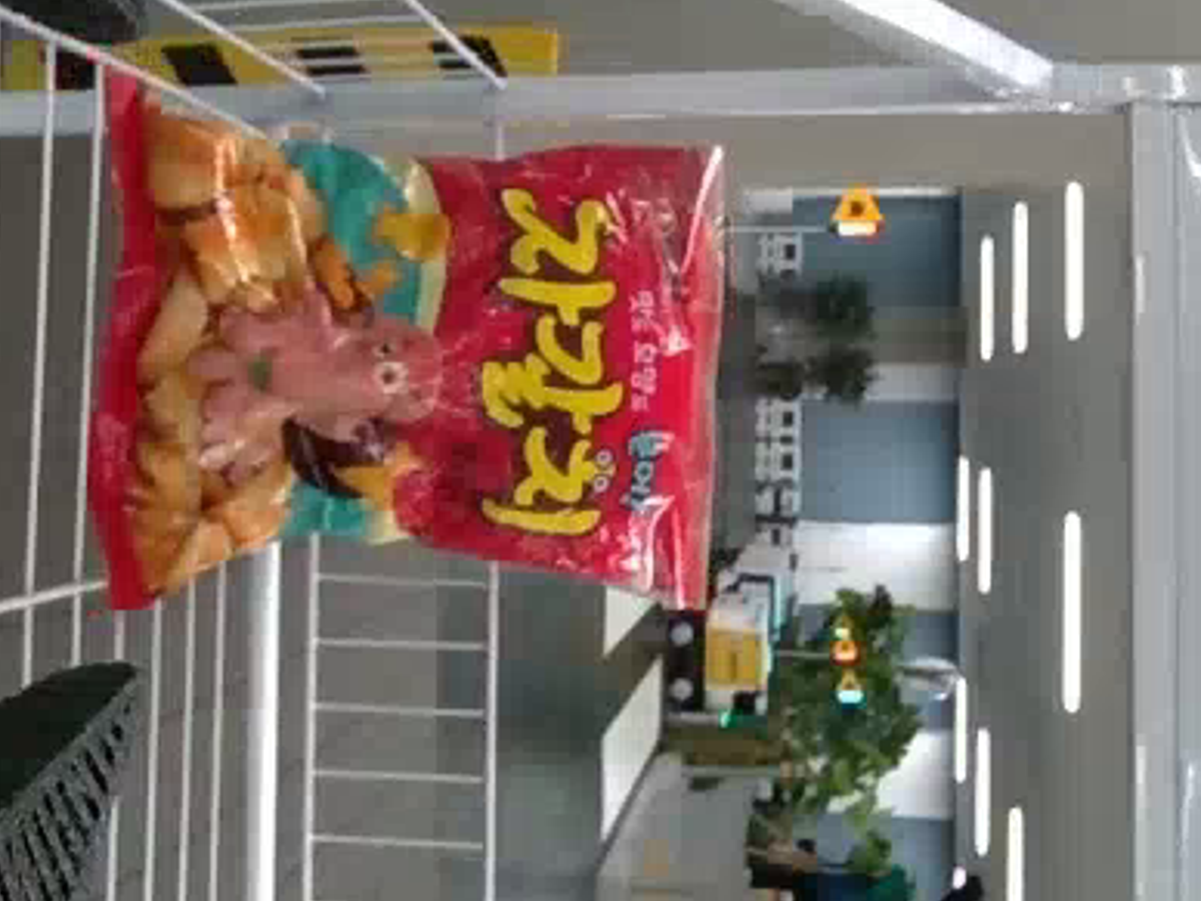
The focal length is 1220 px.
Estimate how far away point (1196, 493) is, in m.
0.445
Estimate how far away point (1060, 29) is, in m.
1.437
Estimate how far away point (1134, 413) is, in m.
0.452
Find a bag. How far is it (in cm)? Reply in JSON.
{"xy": [450, 354], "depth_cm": 40.4}
